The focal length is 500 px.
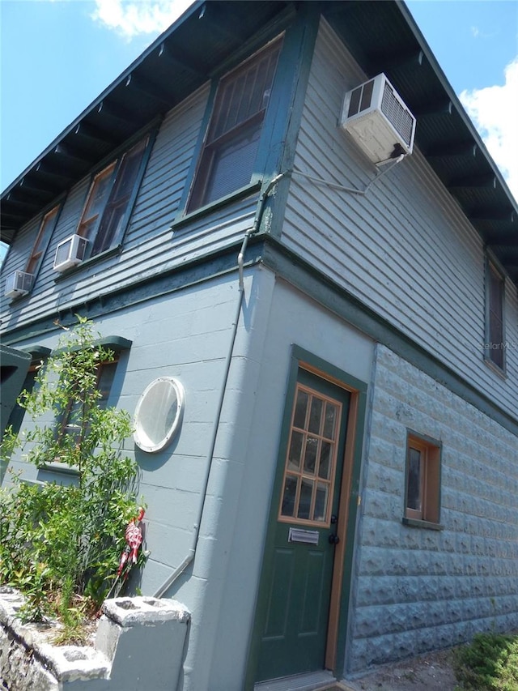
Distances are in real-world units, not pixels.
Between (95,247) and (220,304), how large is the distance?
3790 mm

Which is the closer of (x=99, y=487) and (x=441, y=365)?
(x=99, y=487)

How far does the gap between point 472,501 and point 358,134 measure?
4935 mm

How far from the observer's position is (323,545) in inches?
170

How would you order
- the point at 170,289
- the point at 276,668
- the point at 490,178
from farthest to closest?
the point at 490,178 > the point at 170,289 > the point at 276,668

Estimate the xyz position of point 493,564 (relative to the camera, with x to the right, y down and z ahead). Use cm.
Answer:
(331, 309, 702)

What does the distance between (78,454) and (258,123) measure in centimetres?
374

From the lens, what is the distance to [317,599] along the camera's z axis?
165 inches

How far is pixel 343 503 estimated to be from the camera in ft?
14.8

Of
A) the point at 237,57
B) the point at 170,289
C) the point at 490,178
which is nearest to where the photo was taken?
the point at 170,289

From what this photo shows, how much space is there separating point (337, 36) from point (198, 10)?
1531 millimetres

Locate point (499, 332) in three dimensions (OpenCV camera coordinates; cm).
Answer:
(432, -23, 892)

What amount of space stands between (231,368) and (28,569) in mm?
2370

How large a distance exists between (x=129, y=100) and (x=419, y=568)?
22.8ft

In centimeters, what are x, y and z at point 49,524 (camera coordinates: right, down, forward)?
(-160, 136, 379)

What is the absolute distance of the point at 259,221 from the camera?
411 cm

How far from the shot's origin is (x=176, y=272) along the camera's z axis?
4855 mm

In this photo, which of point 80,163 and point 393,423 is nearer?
point 393,423

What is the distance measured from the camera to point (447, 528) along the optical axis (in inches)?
237

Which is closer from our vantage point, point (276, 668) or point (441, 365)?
point (276, 668)

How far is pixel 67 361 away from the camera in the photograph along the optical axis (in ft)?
15.1

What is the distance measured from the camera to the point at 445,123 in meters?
6.28

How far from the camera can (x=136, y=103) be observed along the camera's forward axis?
6961mm
